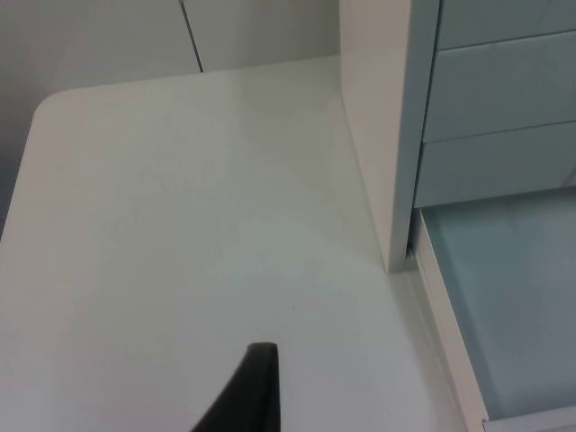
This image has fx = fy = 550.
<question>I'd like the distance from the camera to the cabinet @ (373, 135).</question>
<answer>It's roughly 460 millimeters from the lens.</answer>
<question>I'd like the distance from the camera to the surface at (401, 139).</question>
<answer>It's roughly 363 millimeters from the lens.</answer>
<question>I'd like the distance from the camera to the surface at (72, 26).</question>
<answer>It's roughly 632 millimeters from the lens.</answer>
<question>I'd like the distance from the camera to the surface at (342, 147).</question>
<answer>It's roughly 611 millimeters from the lens.</answer>
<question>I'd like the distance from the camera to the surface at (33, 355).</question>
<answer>It's roughly 502 millimeters from the lens.</answer>
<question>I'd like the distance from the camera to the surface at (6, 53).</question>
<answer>It's roughly 653 millimeters from the lens.</answer>
